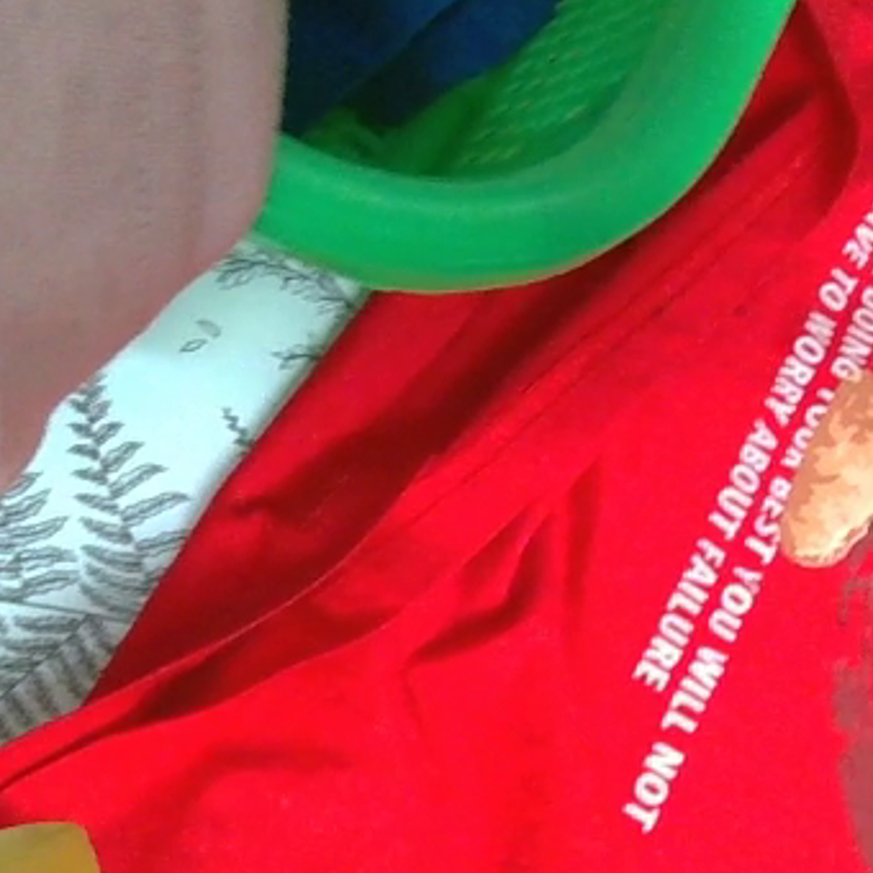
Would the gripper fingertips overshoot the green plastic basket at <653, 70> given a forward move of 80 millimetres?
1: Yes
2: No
2
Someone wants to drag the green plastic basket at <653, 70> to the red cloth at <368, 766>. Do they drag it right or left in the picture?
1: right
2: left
2
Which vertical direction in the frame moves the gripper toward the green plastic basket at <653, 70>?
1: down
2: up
2
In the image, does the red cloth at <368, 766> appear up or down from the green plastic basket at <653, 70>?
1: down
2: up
1
